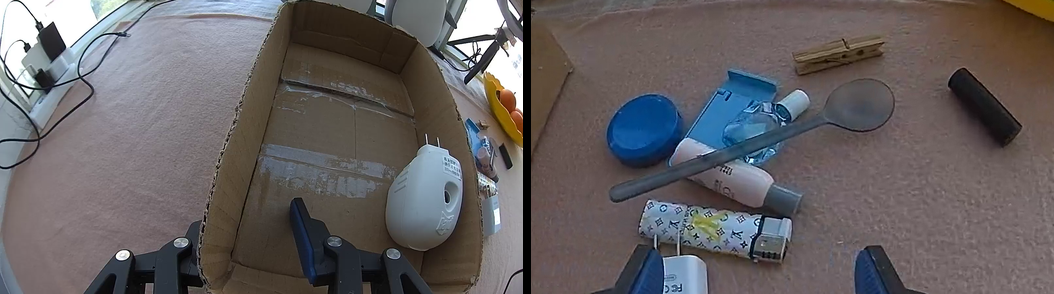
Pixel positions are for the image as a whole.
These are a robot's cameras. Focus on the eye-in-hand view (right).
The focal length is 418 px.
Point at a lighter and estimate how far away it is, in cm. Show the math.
Pixel: (716, 228)
Edges: (712, 251), (718, 210)
Apparent size = √((718 - 712)² + (251 - 210)²) = 41 px
Real size ≈ 2.2 cm
Distance = focal length · real size / apparent size = 418 · 2.2 / 41 = 22.4 cm
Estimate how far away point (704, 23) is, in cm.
31.5
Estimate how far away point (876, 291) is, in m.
0.09
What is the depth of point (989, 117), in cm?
21.0
